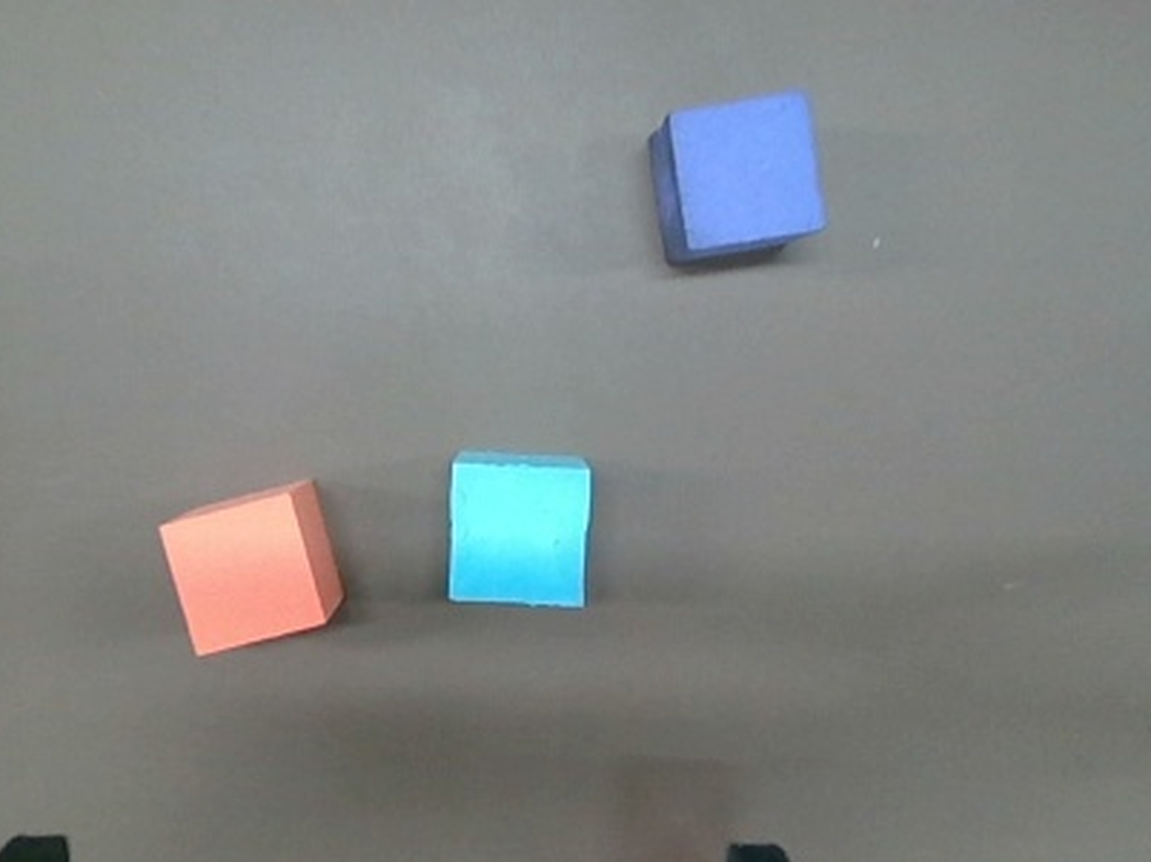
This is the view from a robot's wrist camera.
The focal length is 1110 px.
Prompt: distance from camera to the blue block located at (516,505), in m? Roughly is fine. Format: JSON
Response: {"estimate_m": 0.48}

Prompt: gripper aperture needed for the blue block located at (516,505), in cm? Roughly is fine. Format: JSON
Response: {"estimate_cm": 6}

